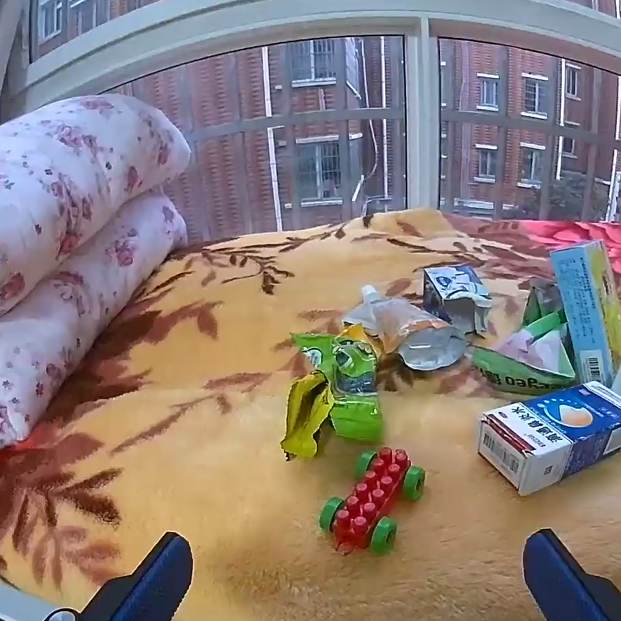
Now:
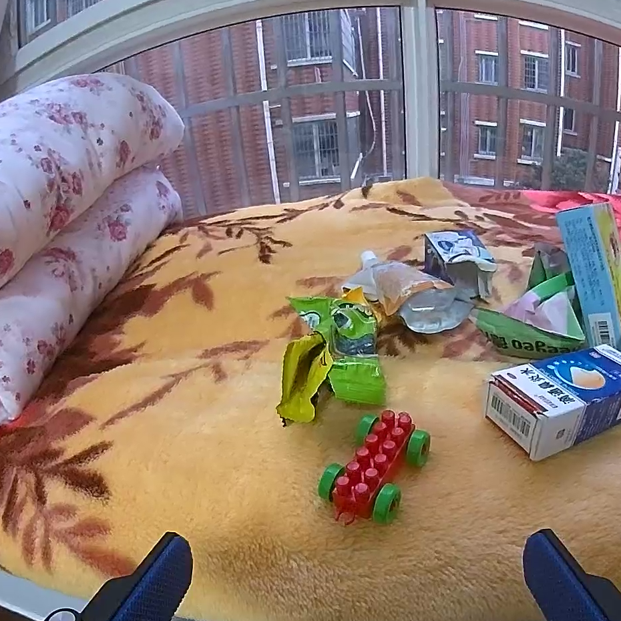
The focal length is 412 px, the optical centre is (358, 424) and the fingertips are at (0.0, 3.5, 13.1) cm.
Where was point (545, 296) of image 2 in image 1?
[537, 334]
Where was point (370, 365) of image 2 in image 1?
[370, 404]
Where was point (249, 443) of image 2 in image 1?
[253, 475]
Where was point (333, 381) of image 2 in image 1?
[334, 419]
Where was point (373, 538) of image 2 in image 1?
[370, 567]
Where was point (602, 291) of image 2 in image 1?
[593, 329]
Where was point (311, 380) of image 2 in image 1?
[313, 417]
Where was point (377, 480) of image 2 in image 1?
[374, 513]
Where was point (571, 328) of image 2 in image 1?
[561, 366]
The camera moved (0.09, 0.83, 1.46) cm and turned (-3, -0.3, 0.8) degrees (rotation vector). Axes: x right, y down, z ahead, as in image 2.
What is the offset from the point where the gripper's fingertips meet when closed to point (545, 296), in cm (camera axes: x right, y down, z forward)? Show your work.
Match in image 1: (537, 334)
Lens distortion: too large to triangulate
Depth ≈ 27.4 cm
Right of the camera ≈ 13.9 cm
Down from the camera ≈ -9.6 cm
From the fingertips = (right, down, depth) - fingertips = (13.9, -9.6, 27.4) - (0.0, 3.5, 13.1) = (13.9, -13.1, 14.3) cm
If I closed now, would that point be between the fingertips? no
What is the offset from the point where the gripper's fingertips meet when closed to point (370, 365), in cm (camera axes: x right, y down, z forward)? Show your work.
Match in image 1: (370, 404)
Lens distortion: small
Corrected for the turn = (370, 404) rotated by (3, 0.3, -0.8) degrees = (372, 382)
Parallax in y = 382 - 365 = 17 px
Pixels from centre = 382 - 424 = -42 px
Depth = (focal length × move down - pixels from centre × move ahead) / parallax = (412 × 0.83 - (-42) × 1.46) / 17 = (341.96 - (-61.32)) / 17 = 403.28 / 17 = 23.7 cm
Right of the camera = (x - centre x) × depth / focal length = (370 - 358) × 23.7 / 412 = 0.7 cm
Down from the camera = (y - centre y) × depth / focal length = (365 - 424) × 23.7 / 412 = -3.4 cm
From the fingertips = (right, down, depth) - fingertips = (0.7, -3.4, 23.7) - (0.0, 3.5, 13.1) = (0.7, -6.9, 10.6) cm
If I closed now, would that point be between the fingertips? no
